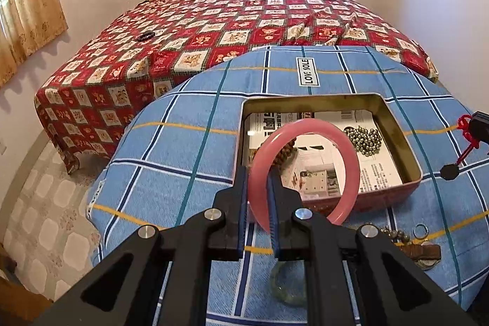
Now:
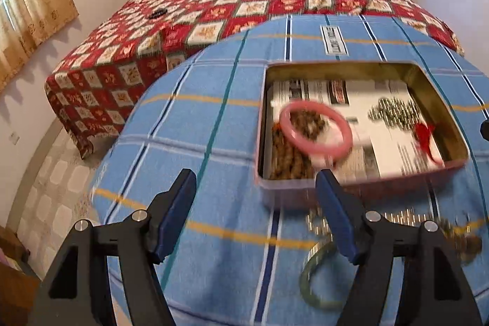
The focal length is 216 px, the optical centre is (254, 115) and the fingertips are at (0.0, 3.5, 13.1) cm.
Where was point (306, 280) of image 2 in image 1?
[276, 280]
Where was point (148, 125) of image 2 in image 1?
[140, 149]
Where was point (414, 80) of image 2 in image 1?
[378, 109]
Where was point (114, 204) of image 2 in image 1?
[113, 218]
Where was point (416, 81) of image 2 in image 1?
[380, 110]
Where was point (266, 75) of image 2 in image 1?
[243, 108]
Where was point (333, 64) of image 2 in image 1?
[304, 97]
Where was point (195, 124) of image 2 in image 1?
[181, 149]
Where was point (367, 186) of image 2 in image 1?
[324, 203]
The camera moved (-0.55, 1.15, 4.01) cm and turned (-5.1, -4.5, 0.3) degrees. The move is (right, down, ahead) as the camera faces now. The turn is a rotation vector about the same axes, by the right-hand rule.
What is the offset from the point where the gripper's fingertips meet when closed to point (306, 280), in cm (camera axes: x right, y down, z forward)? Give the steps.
Same point in image 1: (276, 280)
Lens distortion: too large to triangulate
Estimated depth ≈ 12.6 cm
Right of the camera ≈ 4.0 cm
Down from the camera ≈ 12.6 cm
From the fingertips = (right, down, depth) - fingertips = (4.0, 12.6, 12.6) - (0.0, 3.5, 13.1) = (4.0, 9.1, -0.5) cm
Is that point where the fingertips would close? no
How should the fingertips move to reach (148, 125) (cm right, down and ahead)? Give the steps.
Same point in image 1: (140, 149)
Lens distortion: too large to triangulate
Estimated depth ≈ 25.6 cm
Right of the camera ≈ -13.8 cm
Down from the camera ≈ 1.3 cm
From the fingertips = (right, down, depth) - fingertips = (-13.8, 1.3, 25.6) - (0.0, 3.5, 13.1) = (-13.8, -2.2, 12.5) cm
Is that point where the fingertips would close? no
